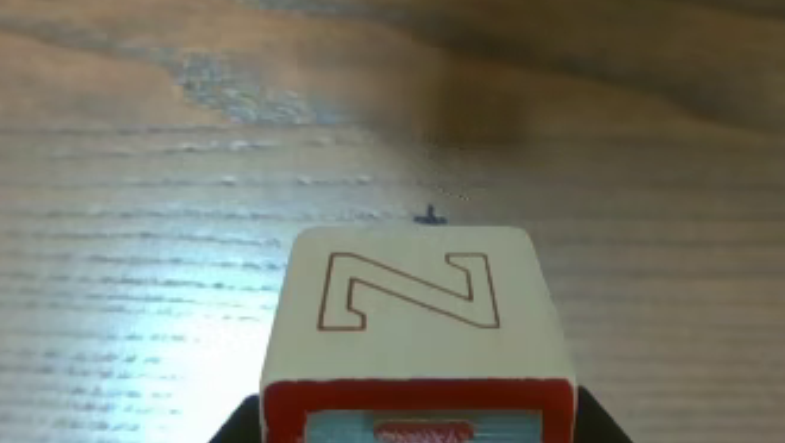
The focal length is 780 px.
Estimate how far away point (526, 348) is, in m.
0.08
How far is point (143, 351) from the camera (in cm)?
15.4
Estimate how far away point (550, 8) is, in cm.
13.9
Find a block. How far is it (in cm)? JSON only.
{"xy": [419, 375], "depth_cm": 7.3}
